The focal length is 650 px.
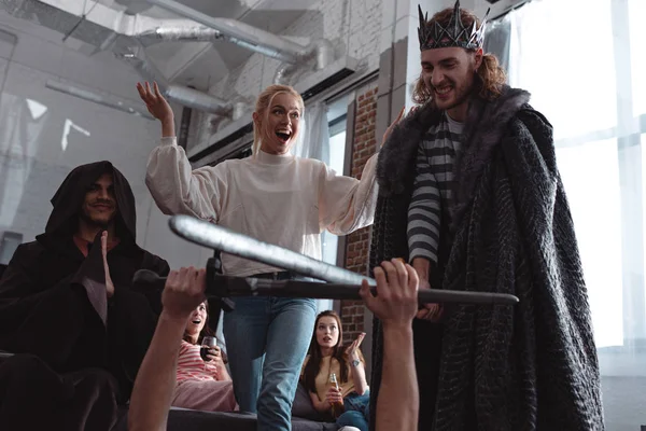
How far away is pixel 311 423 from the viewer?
316 cm

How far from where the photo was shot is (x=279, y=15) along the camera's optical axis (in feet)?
22.7

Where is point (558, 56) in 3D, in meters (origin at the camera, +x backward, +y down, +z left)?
(-4.02, -0.98, -1.45)

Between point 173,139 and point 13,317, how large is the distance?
2.56 feet

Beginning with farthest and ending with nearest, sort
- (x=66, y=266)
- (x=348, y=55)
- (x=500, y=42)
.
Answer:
(x=348, y=55) → (x=500, y=42) → (x=66, y=266)

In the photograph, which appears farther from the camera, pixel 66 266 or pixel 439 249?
pixel 66 266

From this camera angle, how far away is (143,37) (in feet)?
21.4

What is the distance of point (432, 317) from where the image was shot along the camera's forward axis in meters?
1.48

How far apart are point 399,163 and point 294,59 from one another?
4975 mm

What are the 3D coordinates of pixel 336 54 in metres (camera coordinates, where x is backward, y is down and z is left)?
(-6.09, -1.50, -0.13)

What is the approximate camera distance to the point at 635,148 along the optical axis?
3.52 m

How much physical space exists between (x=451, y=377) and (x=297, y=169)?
107 cm

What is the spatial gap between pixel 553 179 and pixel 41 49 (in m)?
7.45

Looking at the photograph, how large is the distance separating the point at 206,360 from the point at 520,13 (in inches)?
119

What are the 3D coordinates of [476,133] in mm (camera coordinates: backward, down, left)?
(-1590, -200, -373)

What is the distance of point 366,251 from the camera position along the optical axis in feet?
16.5

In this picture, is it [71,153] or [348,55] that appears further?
[71,153]

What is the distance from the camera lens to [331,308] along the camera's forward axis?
5363 mm

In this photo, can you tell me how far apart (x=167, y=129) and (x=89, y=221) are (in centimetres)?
59

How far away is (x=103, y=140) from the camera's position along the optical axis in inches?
311

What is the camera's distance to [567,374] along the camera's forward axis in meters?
1.32

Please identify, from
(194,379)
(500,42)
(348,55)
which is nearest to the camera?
(194,379)

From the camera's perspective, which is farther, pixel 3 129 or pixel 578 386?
pixel 3 129
